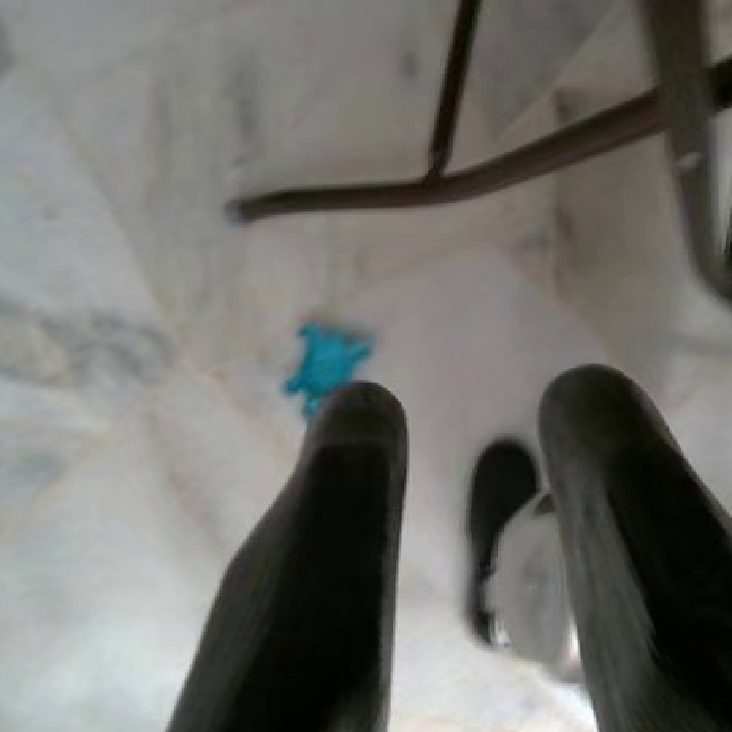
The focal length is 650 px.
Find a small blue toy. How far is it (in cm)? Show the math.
Pixel: (335, 352)
Edge pixels: (285, 393), (346, 333)
Span in pixels = sqrt((346 - 285)^2 + (393 - 333)^2) = 86 px
True span ≈ 8.5 cm
Depth = focal length * true span / span in pixels = 650 * 8.5 / 86 = 64.2 cm
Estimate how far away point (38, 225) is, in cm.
64.0
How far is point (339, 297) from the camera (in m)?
0.644
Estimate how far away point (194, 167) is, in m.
0.644
